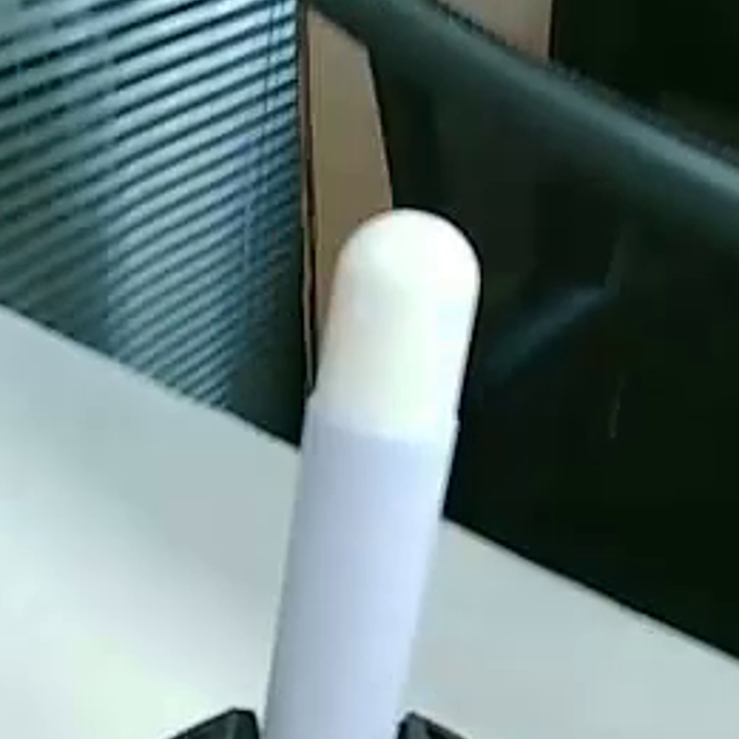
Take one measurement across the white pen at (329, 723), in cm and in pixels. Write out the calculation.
True size ≈ 1.4 cm
Endpoints: (265, 712), (394, 735)
Size in pixels = sqrt((394 - 265)^2 + (735 - 712)^2) = 131 px
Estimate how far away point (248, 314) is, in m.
1.417
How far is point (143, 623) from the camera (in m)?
0.472
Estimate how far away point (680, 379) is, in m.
0.522
